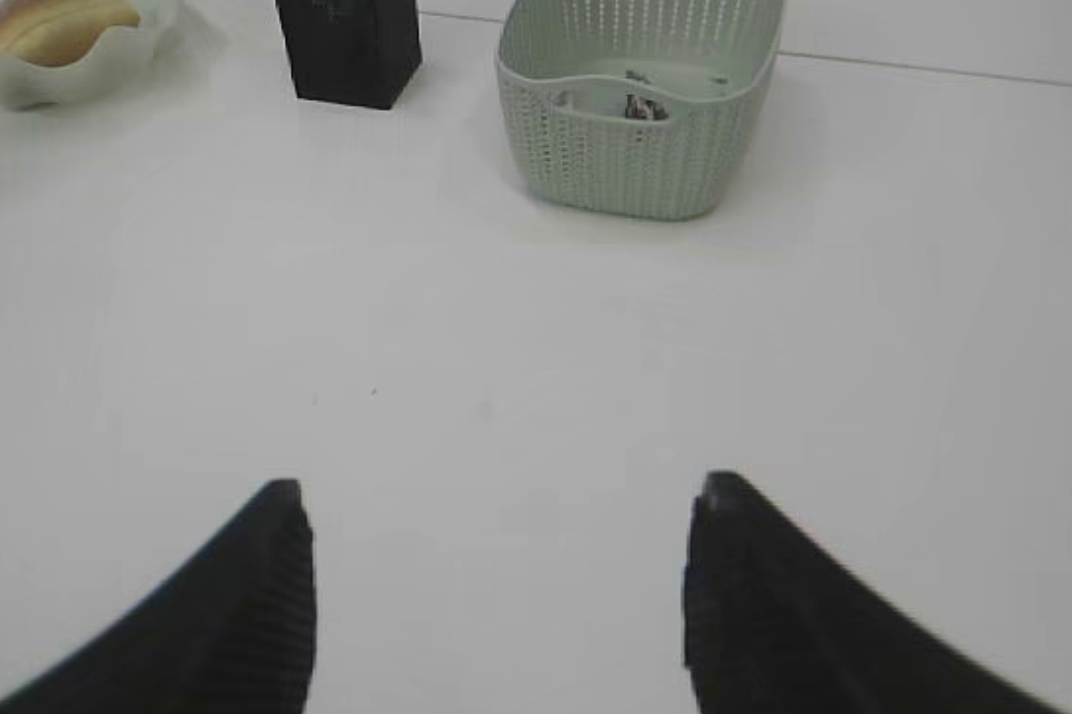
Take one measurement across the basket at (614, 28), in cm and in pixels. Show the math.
Actual size ≈ 16.0 cm
Edges: (503, 33), (764, 93)
Size in pixels = √((764 − 503)² + (93 − 33)²) = 268 px
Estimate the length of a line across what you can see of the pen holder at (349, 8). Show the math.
Actual size ≈ 9.4 cm
Edges: (280, 17), (415, 2)
Size in pixels = √((415 − 280)² + (17 − 2)²) = 136 px
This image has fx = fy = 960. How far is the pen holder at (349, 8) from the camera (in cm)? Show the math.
Depth = focal length × actual size ÷ size in pixels = 960 × 9.4 ÷ 136 = 66.4 cm
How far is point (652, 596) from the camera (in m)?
0.400
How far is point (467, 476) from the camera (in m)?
0.446
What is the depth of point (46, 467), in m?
0.460
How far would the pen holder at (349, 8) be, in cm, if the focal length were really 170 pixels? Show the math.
Depth = focal length × actual size ÷ size in pixels = 170 × 9.4 ÷ 136 = 11.8 cm
